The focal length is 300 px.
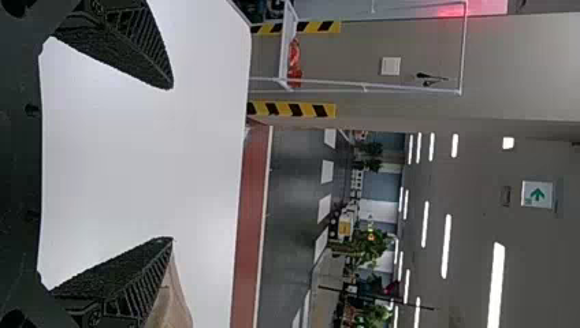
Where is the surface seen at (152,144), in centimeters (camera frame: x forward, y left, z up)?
(40.7, 19.0, 2.6)

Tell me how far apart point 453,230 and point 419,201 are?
4085mm

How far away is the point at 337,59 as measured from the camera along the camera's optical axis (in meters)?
2.22

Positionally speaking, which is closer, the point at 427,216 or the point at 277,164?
the point at 277,164

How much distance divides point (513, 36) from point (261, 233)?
2.73 metres

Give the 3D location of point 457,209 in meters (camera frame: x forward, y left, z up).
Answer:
(5.612, -3.192, -0.895)

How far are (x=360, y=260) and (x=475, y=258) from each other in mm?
4838

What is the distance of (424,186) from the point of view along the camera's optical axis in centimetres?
907.0

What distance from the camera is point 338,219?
9295 millimetres

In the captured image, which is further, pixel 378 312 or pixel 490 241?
pixel 378 312

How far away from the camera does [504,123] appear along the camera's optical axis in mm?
2004

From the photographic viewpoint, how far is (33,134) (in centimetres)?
9.2

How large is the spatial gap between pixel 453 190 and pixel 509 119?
4619 millimetres

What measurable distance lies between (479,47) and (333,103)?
1.03m

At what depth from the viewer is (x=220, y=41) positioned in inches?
22.09

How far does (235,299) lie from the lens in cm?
267.8

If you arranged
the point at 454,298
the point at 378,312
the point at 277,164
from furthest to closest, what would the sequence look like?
the point at 378,312 > the point at 454,298 > the point at 277,164

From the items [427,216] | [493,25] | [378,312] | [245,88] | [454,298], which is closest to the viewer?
[245,88]

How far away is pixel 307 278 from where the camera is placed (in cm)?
612.8

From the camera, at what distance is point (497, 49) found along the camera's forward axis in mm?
1920

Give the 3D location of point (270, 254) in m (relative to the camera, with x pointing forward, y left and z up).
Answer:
(3.578, 0.241, -1.113)

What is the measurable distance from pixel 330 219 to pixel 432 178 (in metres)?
3.16

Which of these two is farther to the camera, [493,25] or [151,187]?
[493,25]
